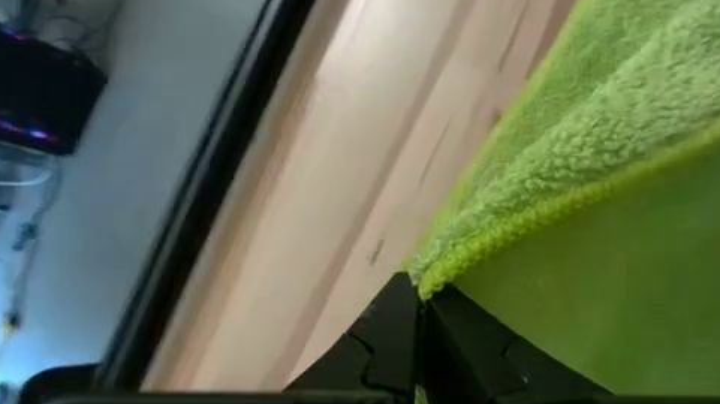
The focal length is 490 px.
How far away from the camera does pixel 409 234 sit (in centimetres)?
19.4

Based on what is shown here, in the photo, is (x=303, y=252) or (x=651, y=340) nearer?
(x=651, y=340)

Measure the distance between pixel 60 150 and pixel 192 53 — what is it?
42.80 inches

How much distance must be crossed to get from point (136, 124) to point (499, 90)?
89.86 inches

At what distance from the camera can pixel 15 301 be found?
8.362 ft

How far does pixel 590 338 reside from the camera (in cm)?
12.8

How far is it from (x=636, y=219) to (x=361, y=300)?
0.112 metres

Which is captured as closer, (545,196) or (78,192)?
(545,196)

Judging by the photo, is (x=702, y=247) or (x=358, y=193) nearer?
(x=702, y=247)

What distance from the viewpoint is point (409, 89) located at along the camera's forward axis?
0.209 meters

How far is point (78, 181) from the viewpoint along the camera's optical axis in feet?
7.917

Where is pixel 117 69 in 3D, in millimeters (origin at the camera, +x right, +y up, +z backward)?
(-1181, 646, -2423)

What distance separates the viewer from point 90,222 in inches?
88.67

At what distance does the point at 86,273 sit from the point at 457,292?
243.1cm

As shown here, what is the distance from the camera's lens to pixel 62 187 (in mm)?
2506

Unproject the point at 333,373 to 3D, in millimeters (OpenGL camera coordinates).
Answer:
(-3, -22, -62)

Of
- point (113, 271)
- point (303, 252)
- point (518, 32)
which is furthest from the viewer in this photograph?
point (113, 271)

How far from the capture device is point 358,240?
0.686ft

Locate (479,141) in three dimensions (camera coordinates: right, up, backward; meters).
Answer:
(0.046, 0.023, -0.184)

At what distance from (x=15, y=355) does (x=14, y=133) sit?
1086mm

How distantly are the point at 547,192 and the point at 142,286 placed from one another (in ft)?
0.789

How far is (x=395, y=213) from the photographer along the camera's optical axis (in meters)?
0.201

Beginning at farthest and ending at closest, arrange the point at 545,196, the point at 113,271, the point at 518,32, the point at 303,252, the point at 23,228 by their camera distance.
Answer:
1. the point at 23,228
2. the point at 113,271
3. the point at 303,252
4. the point at 518,32
5. the point at 545,196
